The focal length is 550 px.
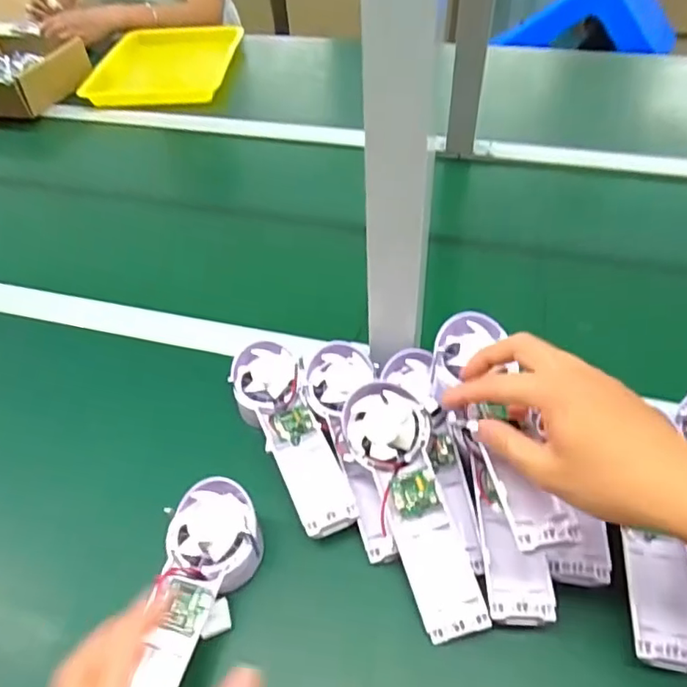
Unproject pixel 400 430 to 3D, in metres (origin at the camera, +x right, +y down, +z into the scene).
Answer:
(0.041, 0.063, 0.396)

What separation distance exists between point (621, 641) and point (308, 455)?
24.5 cm

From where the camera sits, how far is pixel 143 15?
3.873ft

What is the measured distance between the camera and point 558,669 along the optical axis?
349mm

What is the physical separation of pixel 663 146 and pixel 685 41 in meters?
1.06

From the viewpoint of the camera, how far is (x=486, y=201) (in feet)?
4.38

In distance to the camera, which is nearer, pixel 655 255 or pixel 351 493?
pixel 351 493

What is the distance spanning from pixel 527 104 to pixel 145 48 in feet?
3.19

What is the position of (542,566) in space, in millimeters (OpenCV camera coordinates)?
(134, 149, 368)

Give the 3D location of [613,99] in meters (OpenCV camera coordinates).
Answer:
(0.673, -0.607, 1.365)

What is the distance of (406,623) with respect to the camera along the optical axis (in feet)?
1.22

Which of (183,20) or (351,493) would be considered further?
(183,20)

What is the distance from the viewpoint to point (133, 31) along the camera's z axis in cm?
118.2

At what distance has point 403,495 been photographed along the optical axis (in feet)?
1.29

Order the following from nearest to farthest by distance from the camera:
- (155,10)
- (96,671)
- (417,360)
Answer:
(96,671)
(417,360)
(155,10)

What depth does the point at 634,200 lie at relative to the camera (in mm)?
1274

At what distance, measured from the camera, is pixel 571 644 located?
13.98 inches

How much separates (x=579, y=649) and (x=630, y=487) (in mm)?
147

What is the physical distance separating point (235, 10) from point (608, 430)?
1.61 metres

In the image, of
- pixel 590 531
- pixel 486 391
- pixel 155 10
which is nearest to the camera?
pixel 486 391

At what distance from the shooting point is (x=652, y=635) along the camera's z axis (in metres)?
0.34

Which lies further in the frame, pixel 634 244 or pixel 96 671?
pixel 634 244

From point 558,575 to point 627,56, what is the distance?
134.8 centimetres
